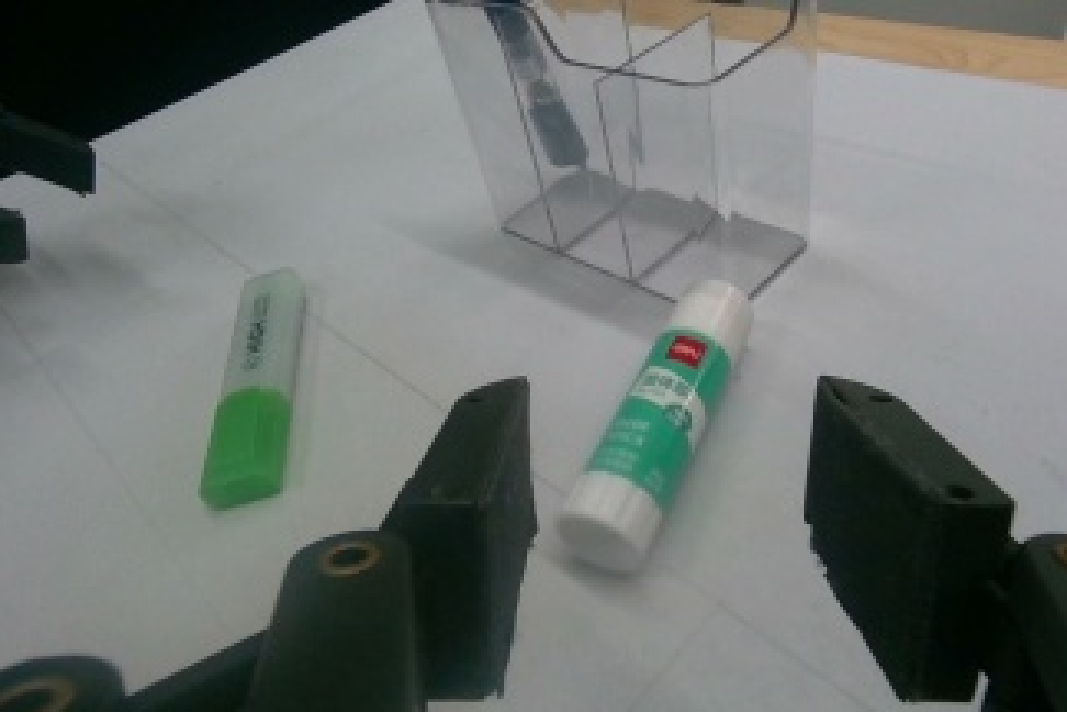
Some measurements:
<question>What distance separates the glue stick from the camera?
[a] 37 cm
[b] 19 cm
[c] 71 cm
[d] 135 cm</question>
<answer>[b] 19 cm</answer>
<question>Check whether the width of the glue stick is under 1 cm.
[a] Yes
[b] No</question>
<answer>[b] No</answer>
